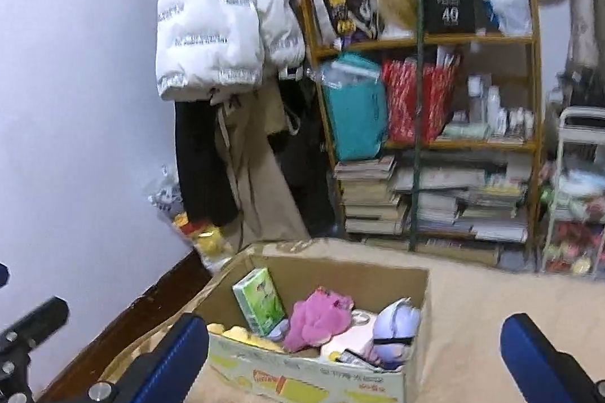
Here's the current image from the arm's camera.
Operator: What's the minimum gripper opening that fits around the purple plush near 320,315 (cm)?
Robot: 5.2
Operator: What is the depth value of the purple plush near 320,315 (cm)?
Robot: 36.4
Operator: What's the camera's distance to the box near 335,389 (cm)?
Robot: 29.5
